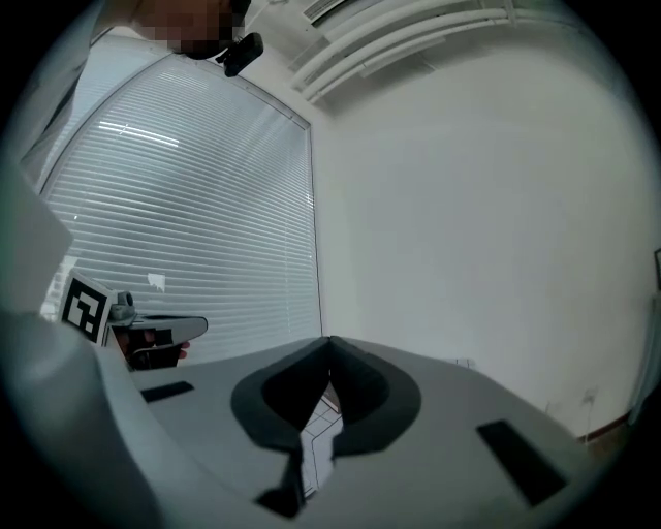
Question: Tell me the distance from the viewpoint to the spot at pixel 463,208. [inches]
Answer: 23.1 in

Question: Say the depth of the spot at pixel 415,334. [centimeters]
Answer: 67.7 cm

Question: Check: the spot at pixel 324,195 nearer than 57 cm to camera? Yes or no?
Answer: no

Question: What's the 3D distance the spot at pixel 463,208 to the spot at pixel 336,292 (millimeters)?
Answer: 760 mm

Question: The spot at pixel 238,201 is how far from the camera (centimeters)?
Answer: 53.2 cm

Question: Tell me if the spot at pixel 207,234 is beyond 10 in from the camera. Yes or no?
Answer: yes

